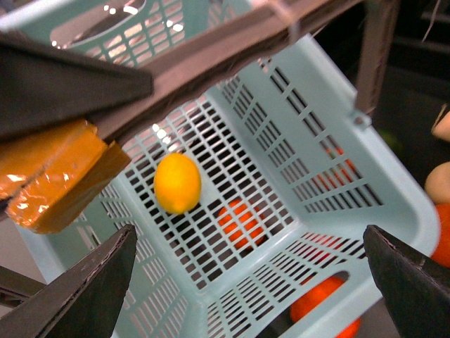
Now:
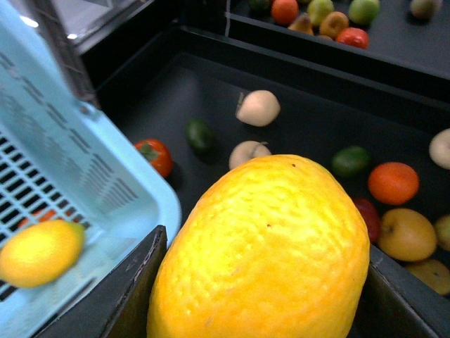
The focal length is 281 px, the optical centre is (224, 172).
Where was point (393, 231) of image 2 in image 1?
out of view
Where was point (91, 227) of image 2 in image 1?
[293, 222]
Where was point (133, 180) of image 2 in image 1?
[389, 189]
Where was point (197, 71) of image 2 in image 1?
hidden
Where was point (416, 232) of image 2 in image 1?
out of view
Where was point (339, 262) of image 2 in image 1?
moved
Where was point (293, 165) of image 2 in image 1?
moved
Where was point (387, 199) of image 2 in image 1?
out of view
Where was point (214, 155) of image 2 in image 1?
hidden
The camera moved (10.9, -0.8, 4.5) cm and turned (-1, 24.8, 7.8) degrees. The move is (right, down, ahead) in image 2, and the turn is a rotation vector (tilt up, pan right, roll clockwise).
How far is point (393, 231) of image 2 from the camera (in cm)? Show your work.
Same point in image 1: out of view, so can't triangulate
Depth ≈ 46.3 cm
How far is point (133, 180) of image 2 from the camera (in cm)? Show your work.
Same point in image 1: (389, 189)
Lens distortion: small
Without the rotation = (389, 189) rotated by (1, -24.8, -7.8) degrees = (252, 170)
Disparity in x = 252 - 133 = 119 px
Pixels from centre = 252 - 224 = 28 px
Depth = (focal length × move right - pixels from centre × move ahead) / disparity = (281 × 10.9 - 28 × 4.5) / 119 = (3062.9 - 126) / 119 = 2936.9 / 119 = 24.7 cm
